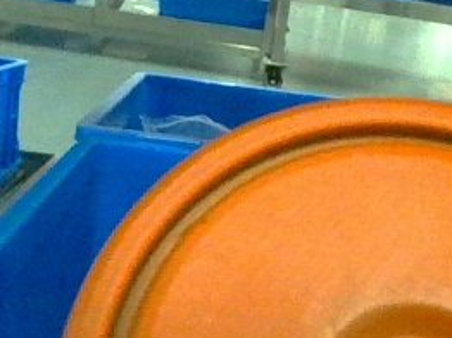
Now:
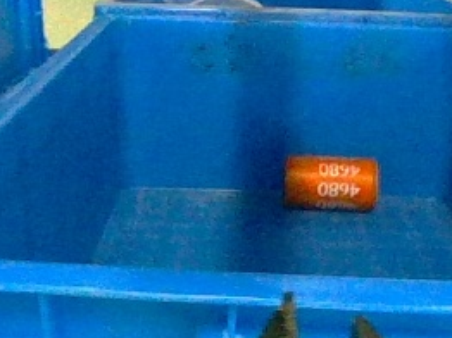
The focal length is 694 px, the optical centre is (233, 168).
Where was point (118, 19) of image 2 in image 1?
[99, 144]
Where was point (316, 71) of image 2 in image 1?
hidden
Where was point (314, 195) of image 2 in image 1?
hidden
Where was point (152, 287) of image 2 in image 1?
out of view
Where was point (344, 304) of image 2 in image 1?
out of view
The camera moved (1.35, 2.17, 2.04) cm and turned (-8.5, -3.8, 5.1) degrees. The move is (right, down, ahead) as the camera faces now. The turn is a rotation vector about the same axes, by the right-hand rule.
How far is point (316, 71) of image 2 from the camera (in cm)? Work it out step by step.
Match in image 1: hidden, so can't triangulate
Depth ≈ 58.8 cm
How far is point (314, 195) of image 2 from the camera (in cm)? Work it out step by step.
Match in image 1: hidden, so can't triangulate
Depth ≈ 58.2 cm
